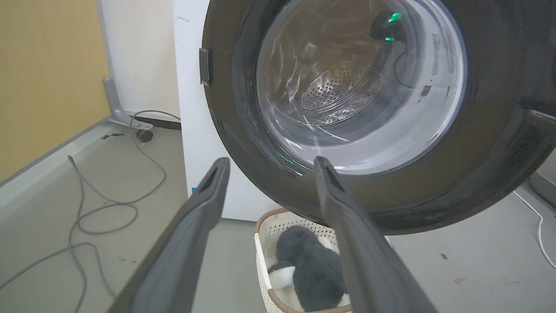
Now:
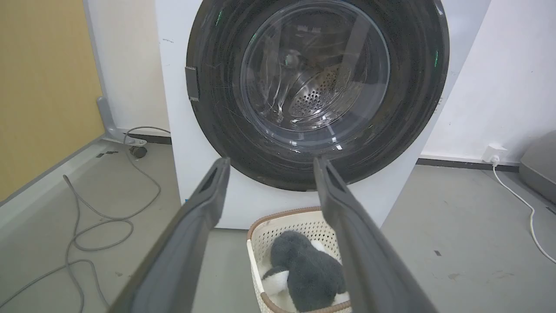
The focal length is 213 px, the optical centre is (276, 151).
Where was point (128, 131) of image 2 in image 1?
[135, 114]
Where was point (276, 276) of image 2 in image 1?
[281, 271]
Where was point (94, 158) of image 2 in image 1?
[100, 139]
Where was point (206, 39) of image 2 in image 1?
[225, 19]
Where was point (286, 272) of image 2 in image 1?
[293, 268]
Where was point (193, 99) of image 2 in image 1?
[205, 84]
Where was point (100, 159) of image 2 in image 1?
[105, 141]
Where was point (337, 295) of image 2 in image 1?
[344, 295]
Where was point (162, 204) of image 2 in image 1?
[167, 191]
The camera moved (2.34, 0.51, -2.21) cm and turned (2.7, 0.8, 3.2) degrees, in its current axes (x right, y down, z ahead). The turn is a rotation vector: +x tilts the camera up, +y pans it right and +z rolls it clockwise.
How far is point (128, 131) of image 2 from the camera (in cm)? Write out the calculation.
In image 1: (135, 114)
Lens distortion: small
Corrected for the turn = (135, 114) rotated by (-2.7, -0.8, -3.2) degrees = (130, 132)
Disparity in x = 130 − 128 = 2 px, too small to triangulate
Depth by eye ≈ 103.7 cm
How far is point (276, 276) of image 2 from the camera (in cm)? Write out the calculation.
In image 1: (281, 271)
Lens distortion: small
Corrected for the turn = (281, 271) rotated by (-2.7, -0.8, -3.2) degrees = (285, 284)
Disparity in x = 285 − 276 = 9 px, too small to triangulate
Depth by eye ≈ 50.1 cm
